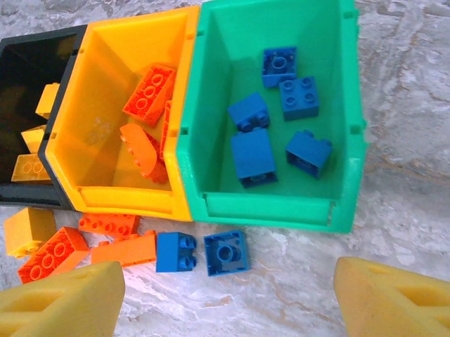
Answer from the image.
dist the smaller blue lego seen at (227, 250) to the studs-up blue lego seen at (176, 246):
42 mm
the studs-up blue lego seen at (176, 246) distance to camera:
222 mm
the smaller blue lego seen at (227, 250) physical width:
34 mm
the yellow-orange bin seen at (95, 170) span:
182 mm
